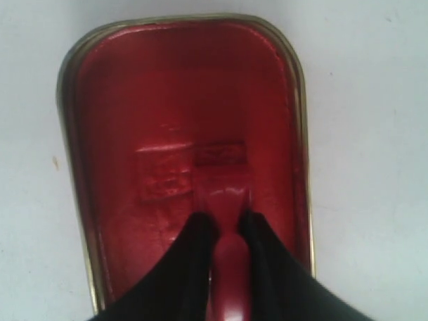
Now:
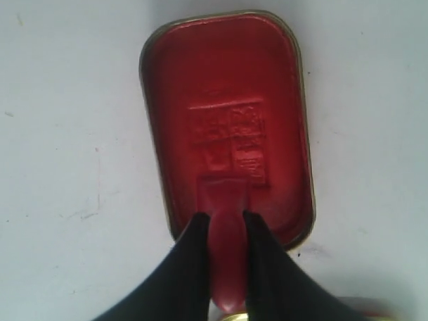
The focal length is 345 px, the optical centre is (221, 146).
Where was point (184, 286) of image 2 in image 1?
on the gripper
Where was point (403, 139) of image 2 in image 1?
[409, 207]
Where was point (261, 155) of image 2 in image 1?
hidden
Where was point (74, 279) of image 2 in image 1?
out of view
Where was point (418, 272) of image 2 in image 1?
out of view
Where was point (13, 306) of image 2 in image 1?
out of view
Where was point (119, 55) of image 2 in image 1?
out of view
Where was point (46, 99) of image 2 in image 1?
out of view
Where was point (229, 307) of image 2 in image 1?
moved
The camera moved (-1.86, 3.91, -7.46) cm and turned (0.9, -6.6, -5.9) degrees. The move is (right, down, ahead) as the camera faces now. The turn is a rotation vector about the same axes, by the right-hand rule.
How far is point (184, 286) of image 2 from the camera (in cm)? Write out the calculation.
Match in image 1: it moves with the camera, so can't triangulate
Depth ~ 7.4 cm
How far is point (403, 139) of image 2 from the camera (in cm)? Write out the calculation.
Match in image 1: (409, 207)
Lens distortion: small
Corrected for the turn = (409, 207) rotated by (-0.9, 6.6, 5.9) degrees = (457, 240)
Parallax in y = 240 - 139 = 101 px
Pixels from centre = 240 - 146 = 94 px
Depth = (focal length * move down - pixels from centre * move ahead) / parallax = (345 * 3.91 - 94 * (-7.46)) / 101 = (1348.95 - (-701.24)) / 101 = 2050.19 / 101 = 20.3 cm
